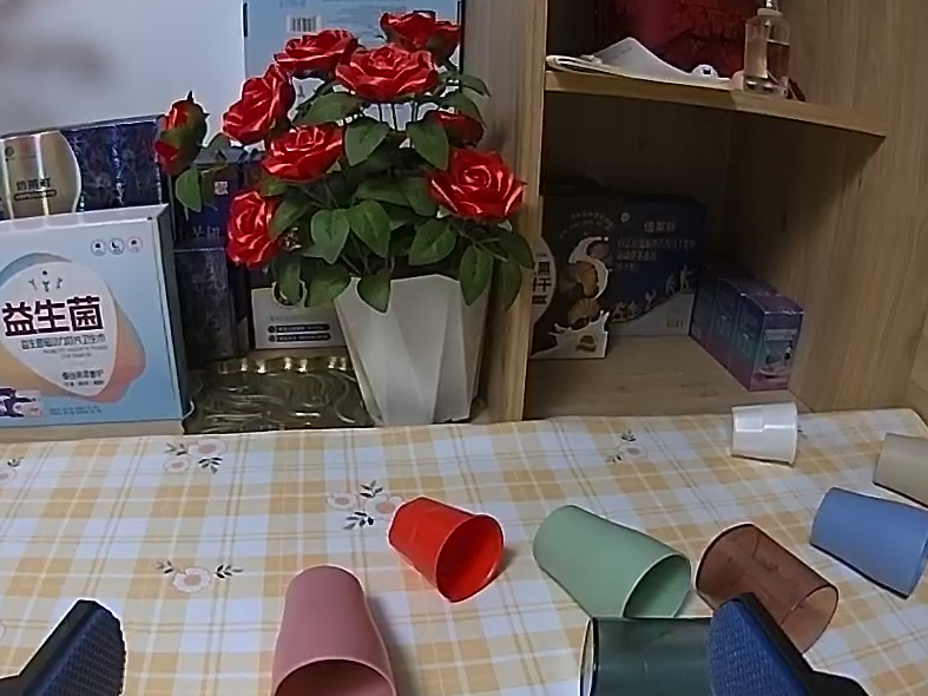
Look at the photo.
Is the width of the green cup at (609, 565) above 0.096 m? no
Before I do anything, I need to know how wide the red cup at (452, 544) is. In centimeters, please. 8.9 cm
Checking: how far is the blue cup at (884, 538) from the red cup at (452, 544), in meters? 0.358 m
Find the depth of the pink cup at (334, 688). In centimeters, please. 42.8 cm
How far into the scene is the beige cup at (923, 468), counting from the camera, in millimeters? 596 mm
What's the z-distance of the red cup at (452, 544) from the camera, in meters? 0.544 m
